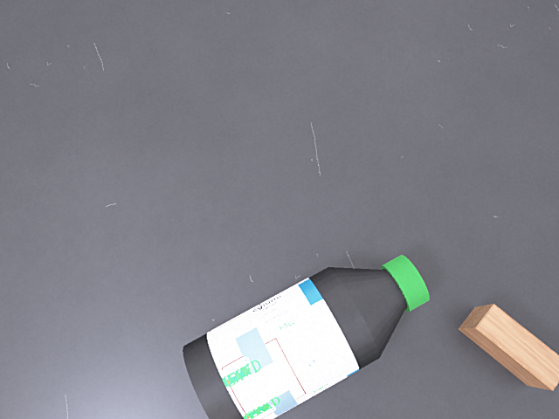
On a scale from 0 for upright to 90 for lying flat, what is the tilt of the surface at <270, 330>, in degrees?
65

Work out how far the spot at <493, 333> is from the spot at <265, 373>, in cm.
12.8

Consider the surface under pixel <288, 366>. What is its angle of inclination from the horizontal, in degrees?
16

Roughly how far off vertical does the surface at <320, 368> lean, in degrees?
54

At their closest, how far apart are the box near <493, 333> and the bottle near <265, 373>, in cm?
2.8

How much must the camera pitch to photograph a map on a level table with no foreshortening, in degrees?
14

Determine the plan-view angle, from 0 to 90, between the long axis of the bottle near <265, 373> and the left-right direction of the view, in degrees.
28

